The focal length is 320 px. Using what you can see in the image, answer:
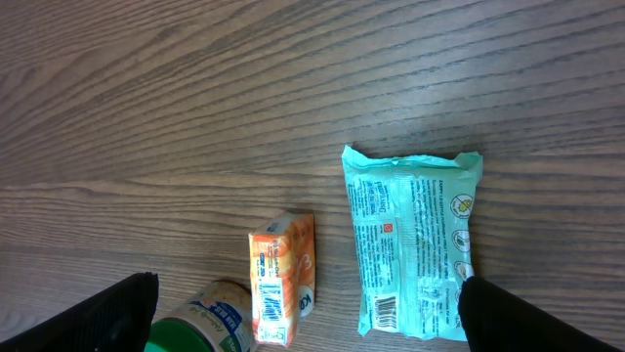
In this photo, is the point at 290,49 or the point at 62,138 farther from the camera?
the point at 62,138

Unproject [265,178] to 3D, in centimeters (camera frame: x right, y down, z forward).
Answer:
(-3.4, 0.3, 24.0)

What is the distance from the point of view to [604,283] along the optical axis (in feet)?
0.57

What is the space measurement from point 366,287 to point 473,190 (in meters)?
0.09

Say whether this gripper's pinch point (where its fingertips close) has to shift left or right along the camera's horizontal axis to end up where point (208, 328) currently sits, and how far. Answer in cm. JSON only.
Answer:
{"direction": "left", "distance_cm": 6.8}

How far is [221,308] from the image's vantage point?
23.0 cm

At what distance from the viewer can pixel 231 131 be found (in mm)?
244

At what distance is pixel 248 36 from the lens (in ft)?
0.74

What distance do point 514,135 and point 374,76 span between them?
0.286 feet

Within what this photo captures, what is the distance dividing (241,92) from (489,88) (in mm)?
164

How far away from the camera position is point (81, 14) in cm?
28.3

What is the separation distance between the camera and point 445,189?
166mm

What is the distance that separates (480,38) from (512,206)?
0.320ft

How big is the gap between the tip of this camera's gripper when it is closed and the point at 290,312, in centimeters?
11.3

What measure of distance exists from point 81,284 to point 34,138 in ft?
0.54

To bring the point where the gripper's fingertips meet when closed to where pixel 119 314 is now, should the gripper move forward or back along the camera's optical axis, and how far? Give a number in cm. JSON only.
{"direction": "back", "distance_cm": 1.7}

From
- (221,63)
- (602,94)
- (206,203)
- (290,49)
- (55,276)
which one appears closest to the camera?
(602,94)

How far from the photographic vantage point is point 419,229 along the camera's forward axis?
177 mm

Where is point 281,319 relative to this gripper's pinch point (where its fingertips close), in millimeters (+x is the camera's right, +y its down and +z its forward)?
(-17, 54, 99)

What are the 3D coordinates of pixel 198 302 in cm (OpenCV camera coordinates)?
(-8.2, 9.4, 23.1)

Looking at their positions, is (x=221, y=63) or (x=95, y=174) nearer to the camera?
(x=221, y=63)

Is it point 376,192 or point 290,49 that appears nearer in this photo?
point 376,192

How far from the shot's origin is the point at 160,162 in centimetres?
27.5

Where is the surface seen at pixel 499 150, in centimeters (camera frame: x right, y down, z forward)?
(10.9, -1.4, 18.1)

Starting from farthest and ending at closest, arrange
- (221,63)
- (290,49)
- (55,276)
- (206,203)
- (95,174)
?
(55,276)
(95,174)
(206,203)
(221,63)
(290,49)

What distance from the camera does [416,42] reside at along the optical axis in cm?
18.8

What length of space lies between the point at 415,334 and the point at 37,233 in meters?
0.41
